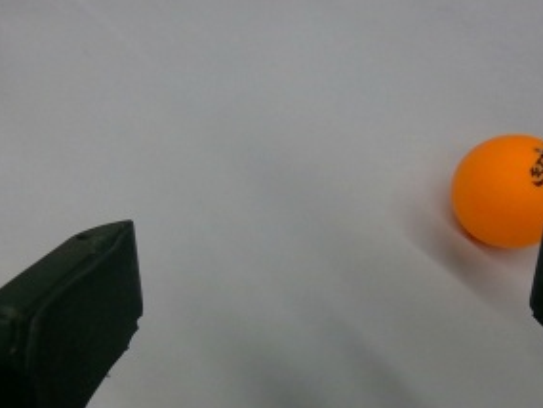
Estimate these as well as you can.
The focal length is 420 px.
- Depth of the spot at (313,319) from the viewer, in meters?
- 0.140 meters.
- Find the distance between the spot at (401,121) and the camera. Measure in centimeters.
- 18.4 centimeters.
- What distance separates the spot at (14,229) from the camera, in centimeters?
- 15.9 centimeters.
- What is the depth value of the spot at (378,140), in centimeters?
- 17.8 centimeters.
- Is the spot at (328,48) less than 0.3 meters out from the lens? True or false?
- True.
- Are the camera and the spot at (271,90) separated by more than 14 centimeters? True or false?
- True.
